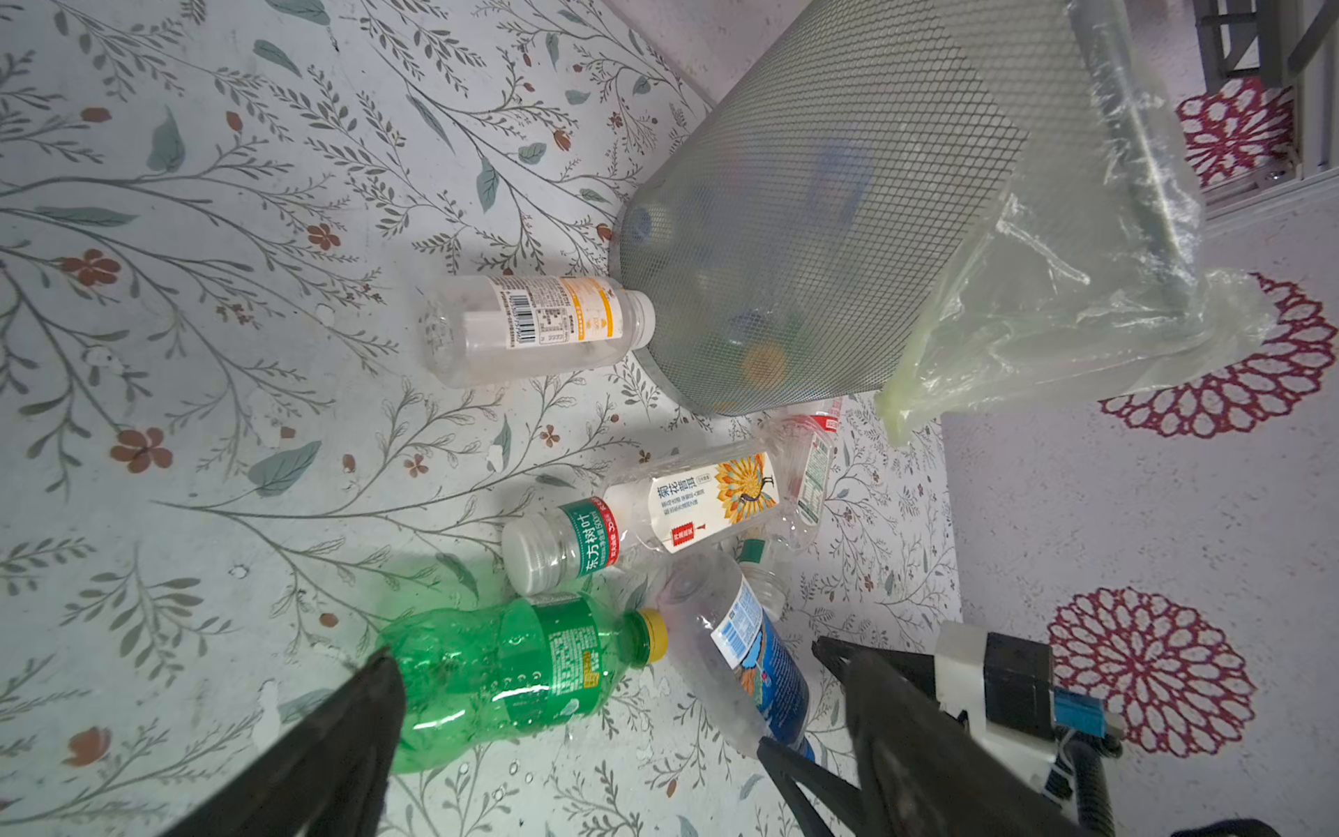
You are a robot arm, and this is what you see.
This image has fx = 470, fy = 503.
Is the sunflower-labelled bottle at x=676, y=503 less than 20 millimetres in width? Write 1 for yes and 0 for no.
0
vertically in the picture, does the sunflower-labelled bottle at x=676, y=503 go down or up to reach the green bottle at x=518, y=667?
down
